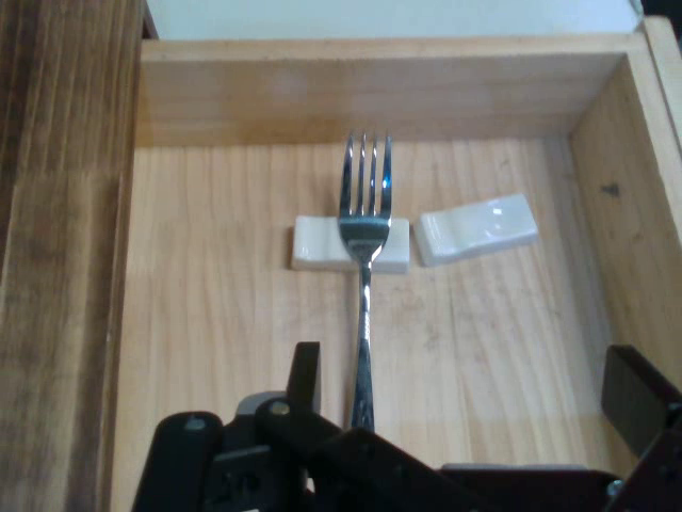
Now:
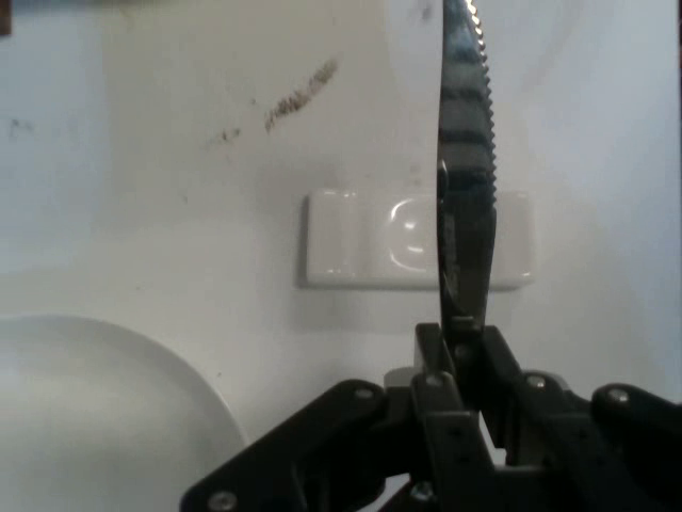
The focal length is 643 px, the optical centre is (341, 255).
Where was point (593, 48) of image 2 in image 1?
out of view
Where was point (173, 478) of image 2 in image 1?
out of view
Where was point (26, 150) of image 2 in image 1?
out of view
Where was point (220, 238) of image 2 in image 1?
out of view
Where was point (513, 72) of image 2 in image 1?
out of view
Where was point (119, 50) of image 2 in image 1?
out of view
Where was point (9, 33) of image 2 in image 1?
out of view
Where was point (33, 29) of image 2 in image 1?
out of view
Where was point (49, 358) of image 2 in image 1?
out of view
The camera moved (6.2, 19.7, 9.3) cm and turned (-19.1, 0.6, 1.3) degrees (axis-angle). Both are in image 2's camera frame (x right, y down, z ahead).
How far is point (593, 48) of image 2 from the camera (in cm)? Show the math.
In image 1: out of view, so can't triangulate
Depth ≈ 32.0 cm
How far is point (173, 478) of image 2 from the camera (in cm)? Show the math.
In image 1: out of view, so can't triangulate
Depth ≈ 29.2 cm
